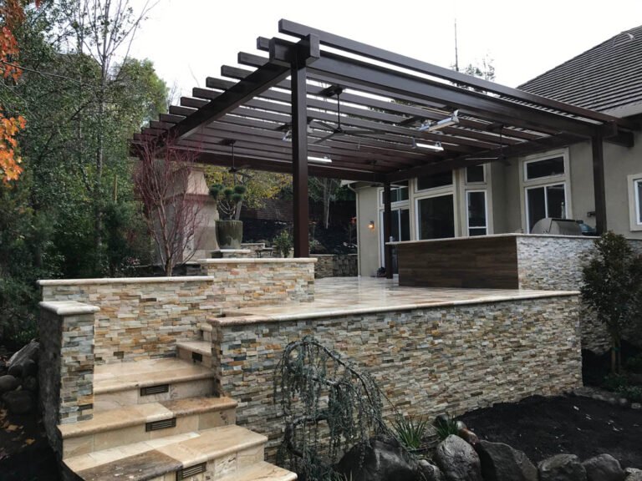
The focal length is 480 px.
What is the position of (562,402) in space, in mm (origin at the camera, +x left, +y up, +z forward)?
(-3014, -2022, 6051)

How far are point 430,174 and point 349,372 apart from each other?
933cm

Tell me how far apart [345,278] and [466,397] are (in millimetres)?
8847

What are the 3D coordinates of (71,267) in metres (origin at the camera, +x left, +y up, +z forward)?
(3.97, -0.43, 7.70)

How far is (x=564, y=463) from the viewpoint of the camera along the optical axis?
14.0 ft

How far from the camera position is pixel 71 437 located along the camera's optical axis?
313 centimetres

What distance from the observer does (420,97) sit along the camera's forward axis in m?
7.00

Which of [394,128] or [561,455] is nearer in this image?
[561,455]

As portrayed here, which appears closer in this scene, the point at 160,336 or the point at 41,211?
the point at 160,336

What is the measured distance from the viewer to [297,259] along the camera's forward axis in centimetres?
587

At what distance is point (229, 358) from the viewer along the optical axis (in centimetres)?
392

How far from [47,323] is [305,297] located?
2.88m

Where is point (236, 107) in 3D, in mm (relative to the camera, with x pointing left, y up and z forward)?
(1232, 1937, 7031)

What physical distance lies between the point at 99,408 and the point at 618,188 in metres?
9.82

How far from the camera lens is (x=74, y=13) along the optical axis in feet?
27.6

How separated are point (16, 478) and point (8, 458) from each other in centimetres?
35

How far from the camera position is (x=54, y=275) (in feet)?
23.6

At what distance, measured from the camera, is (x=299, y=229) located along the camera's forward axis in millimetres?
5957

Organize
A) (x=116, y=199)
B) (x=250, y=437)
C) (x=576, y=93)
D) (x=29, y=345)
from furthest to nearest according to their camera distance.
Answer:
1. (x=576, y=93)
2. (x=116, y=199)
3. (x=29, y=345)
4. (x=250, y=437)

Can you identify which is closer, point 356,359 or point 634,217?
point 356,359

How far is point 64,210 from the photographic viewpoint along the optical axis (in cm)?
727

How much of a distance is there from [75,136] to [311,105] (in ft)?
12.6

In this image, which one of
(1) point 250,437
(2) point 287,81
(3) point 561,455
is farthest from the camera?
(2) point 287,81
